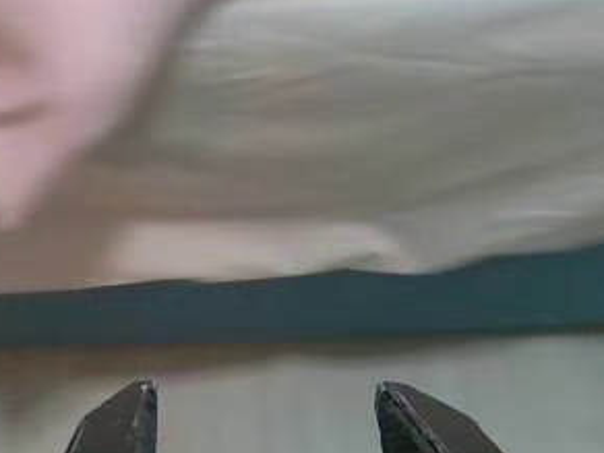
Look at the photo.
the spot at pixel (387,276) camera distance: 79.7 cm.
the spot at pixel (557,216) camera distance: 69.8 cm.
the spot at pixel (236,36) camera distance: 52.9 cm.
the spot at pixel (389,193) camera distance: 64.9 cm.
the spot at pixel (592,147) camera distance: 63.9 cm.
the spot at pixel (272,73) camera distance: 54.8 cm.
